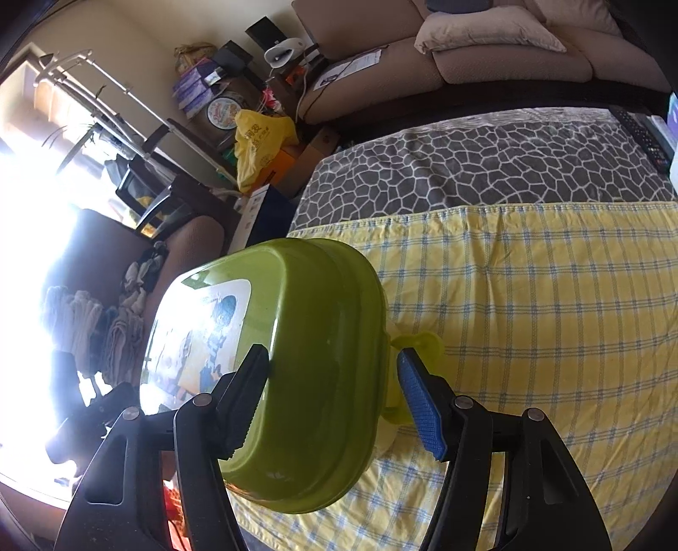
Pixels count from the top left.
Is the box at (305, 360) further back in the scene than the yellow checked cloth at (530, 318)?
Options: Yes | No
No

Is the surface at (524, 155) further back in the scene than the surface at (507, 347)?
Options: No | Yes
Yes

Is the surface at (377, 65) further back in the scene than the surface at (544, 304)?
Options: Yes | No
Yes

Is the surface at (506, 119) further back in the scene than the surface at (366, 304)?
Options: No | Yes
Yes

